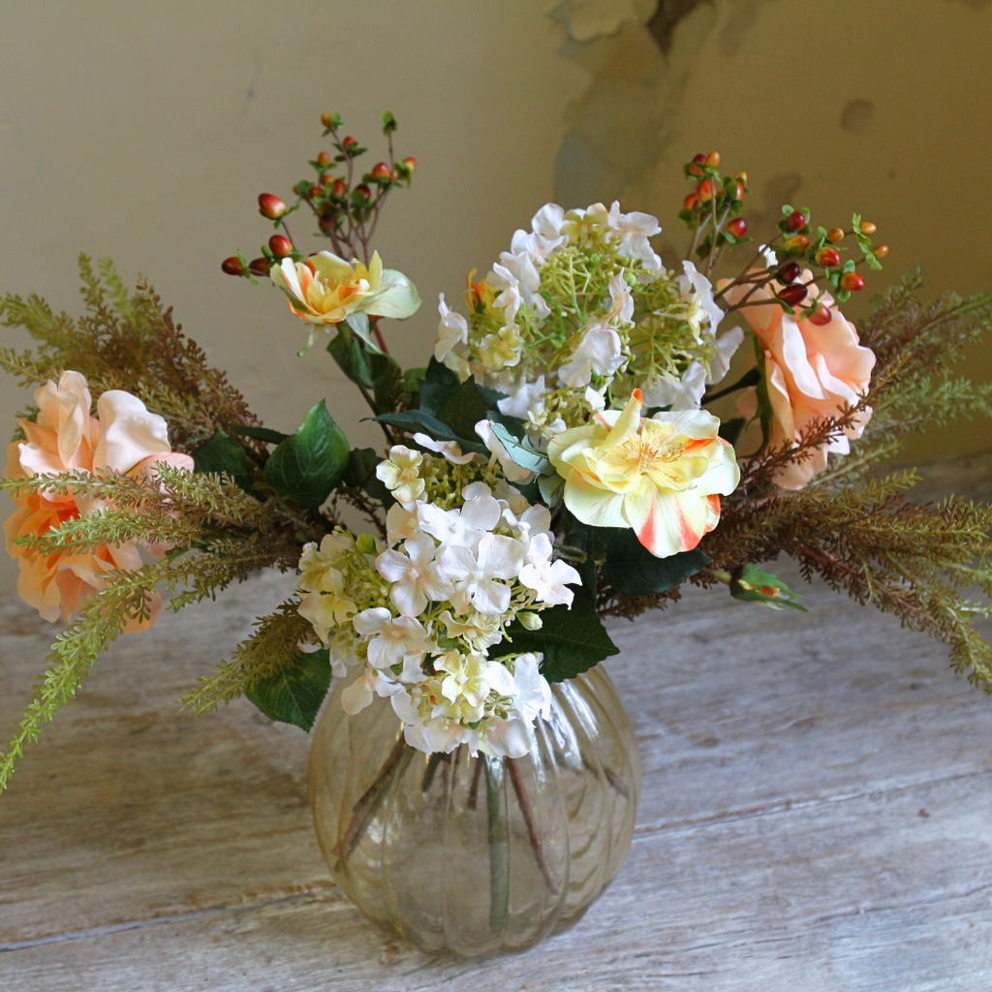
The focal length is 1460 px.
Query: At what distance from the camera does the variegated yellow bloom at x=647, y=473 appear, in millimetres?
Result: 722mm
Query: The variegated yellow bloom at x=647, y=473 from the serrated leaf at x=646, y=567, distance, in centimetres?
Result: 9.4cm
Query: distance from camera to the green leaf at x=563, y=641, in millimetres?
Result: 807mm
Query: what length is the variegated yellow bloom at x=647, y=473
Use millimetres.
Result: 95mm
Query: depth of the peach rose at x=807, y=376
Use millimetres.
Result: 811mm
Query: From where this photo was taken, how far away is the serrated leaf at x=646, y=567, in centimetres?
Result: 80.2cm
